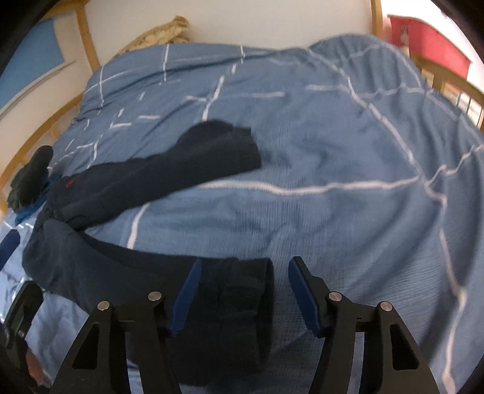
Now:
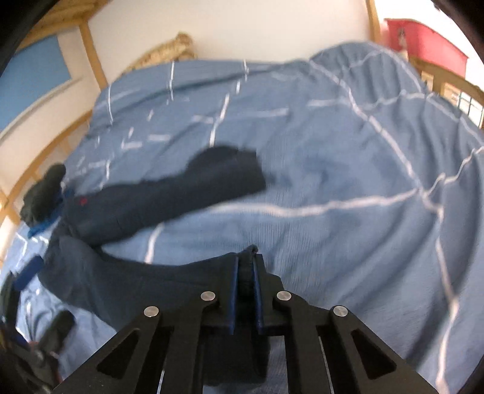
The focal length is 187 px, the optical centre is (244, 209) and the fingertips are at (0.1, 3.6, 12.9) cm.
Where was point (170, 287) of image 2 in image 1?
[151, 274]
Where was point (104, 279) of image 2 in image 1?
[85, 264]
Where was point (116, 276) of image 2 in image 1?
[97, 261]
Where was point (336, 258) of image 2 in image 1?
[339, 241]
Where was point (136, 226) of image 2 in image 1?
[121, 207]
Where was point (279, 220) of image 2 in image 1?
[276, 198]
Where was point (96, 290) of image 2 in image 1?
[77, 276]
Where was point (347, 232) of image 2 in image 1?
[350, 215]
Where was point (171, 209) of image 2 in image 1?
[158, 188]
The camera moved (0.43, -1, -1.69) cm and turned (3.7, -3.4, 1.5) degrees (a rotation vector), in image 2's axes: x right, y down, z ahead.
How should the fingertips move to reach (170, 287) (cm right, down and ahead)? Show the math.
Match in image 1: (151, 274)
Lens distortion: too large to triangulate
Estimated depth ≈ 15.2 cm
Right of the camera ≈ -6.8 cm
Down from the camera ≈ 7.2 cm
From the fingertips = (right, down, depth) - fingertips = (-6.8, 7.2, 15.2) - (0.1, 3.6, 12.9) = (-6.9, 3.6, 2.3) cm
Is that point where the fingertips would close? no
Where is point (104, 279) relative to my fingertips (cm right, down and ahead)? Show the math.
Match in image 1: (85, 264)
Lens distortion: too large to triangulate
Estimated depth ≈ 15.6 cm
Right of the camera ≈ -15.8 cm
Down from the camera ≈ 7.9 cm
From the fingertips = (right, down, depth) - fingertips = (-15.8, 7.9, 15.6) - (0.1, 3.6, 12.9) = (-15.9, 4.3, 2.7) cm
Is that point where the fingertips would close? no
